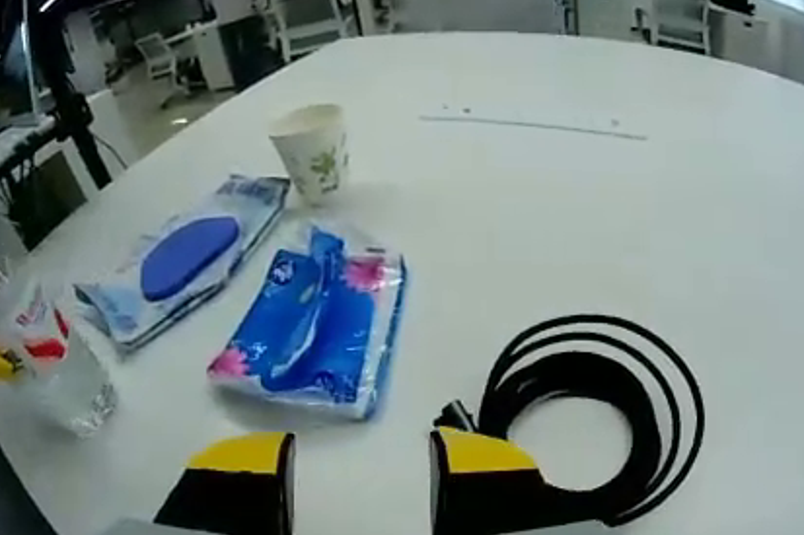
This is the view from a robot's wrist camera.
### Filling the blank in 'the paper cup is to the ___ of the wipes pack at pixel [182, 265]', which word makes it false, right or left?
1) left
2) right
1) left

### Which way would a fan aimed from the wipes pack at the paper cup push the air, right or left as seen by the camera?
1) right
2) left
1) right

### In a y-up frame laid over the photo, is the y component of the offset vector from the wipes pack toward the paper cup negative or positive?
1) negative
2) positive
2) positive

